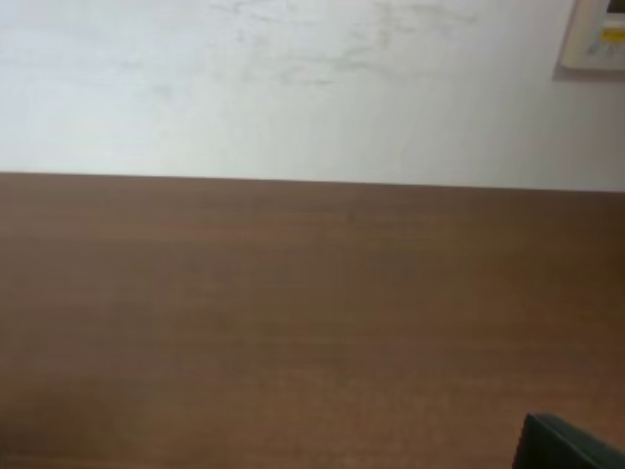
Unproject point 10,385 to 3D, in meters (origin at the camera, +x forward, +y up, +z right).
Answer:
(0.316, -0.094, -0.188)

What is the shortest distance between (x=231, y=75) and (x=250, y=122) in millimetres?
54

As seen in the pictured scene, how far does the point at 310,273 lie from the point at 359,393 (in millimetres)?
141

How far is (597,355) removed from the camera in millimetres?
406

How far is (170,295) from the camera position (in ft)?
1.362

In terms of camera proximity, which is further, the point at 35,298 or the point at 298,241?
the point at 298,241

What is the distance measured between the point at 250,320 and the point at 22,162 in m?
0.374

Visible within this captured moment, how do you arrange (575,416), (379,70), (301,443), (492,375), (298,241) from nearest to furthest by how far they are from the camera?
(301,443) → (575,416) → (492,375) → (298,241) → (379,70)

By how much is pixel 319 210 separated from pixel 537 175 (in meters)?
0.270

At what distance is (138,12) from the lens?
20.89 inches

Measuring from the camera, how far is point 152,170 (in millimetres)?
611

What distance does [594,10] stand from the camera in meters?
0.554

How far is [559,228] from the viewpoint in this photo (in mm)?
583

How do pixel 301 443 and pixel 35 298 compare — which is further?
pixel 35 298

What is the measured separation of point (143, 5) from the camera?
528 millimetres

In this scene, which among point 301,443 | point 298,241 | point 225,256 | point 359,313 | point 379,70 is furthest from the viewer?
point 379,70

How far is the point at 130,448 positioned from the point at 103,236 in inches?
9.68

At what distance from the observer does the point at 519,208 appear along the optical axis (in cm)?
61.7

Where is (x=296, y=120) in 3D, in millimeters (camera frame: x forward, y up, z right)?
(601, 126, -19)

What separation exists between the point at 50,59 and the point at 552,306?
1.747 ft

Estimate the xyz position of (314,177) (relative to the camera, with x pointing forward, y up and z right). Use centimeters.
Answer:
(63.7, 6.7, 0.1)

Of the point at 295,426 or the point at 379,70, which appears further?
the point at 379,70

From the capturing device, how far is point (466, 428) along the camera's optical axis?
33.0 centimetres
